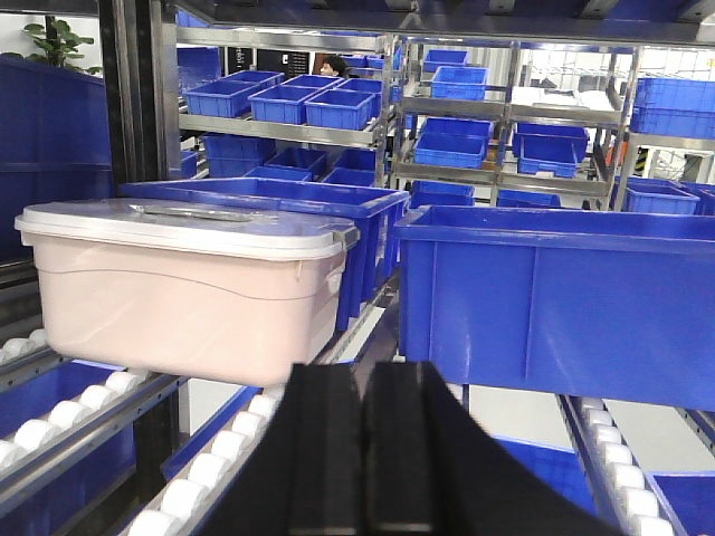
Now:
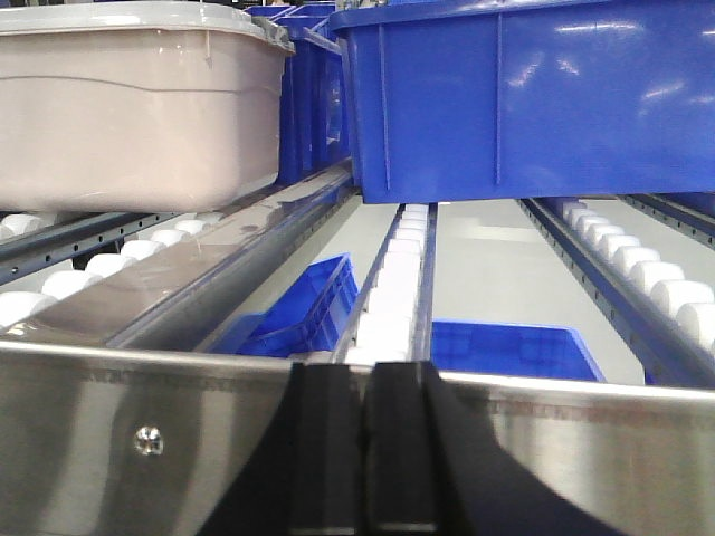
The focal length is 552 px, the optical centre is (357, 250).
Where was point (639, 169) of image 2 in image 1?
[650, 381]
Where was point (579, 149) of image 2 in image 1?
[598, 358]
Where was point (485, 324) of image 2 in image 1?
[501, 439]
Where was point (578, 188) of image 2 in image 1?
[596, 389]
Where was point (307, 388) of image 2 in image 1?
on the gripper
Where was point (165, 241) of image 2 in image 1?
[247, 429]
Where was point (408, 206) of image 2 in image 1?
hidden
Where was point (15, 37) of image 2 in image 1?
[145, 244]
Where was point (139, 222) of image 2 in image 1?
hidden
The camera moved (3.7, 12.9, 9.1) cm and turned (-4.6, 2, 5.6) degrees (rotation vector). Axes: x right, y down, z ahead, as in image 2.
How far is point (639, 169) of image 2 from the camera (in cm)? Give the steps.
Match in image 1: (650, 381)
Lens distortion: small
Corrected for the turn = (650, 381) rotated by (4.6, -2, -5.6) degrees = (631, 306)
Disparity in y = 306 - 169 = 137 px
Pixels from centre = 306 - 250 = 56 px
Depth = (focal length * move down - pixels from centre * move ahead) / disparity = (552 * 12.9 - 56 * 9.1) / 137 = (7120.8 - 509.6) / 137 = 6611.2 / 137 = 48.3 cm
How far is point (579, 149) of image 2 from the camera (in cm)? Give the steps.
Match in image 1: (598, 358)
Lens distortion: small
Corrected for the turn = (598, 358) rotated by (4.6, -2, -5.6) degrees = (580, 289)
Disparity in y = 289 - 149 = 140 px
Pixels from centre = 289 - 250 = 39 px
Depth = (focal length * move down - pixels from centre * move ahead) / disparity = (552 * 12.9 - 39 * 9.1) / 140 = (7120.8 - 354.9) / 140 = 6765.9 / 140 = 48.3 cm
